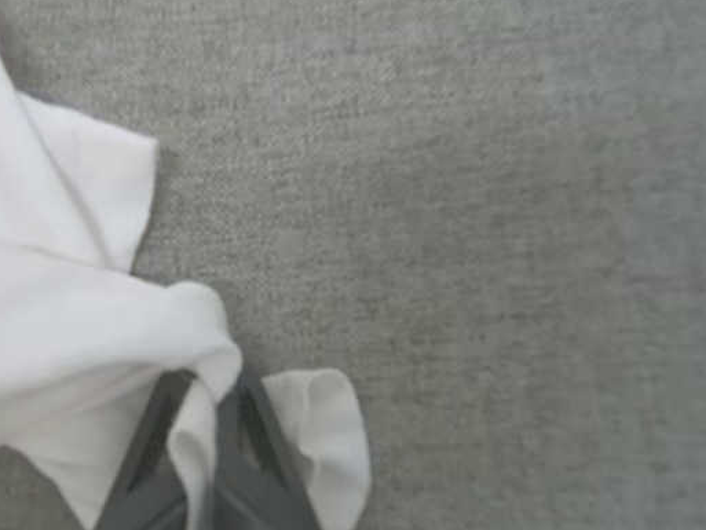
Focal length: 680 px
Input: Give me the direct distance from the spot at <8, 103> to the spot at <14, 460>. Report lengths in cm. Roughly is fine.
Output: approx 5 cm
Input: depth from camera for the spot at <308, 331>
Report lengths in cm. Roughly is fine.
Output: Maybe 10 cm.
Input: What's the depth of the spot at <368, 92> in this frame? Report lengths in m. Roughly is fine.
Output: The spot at <368, 92> sits about 0.11 m away.
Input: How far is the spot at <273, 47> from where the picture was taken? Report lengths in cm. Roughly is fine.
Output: That's 11 cm.
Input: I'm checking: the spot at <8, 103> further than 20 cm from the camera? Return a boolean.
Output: false
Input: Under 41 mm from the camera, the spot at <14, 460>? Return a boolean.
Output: false
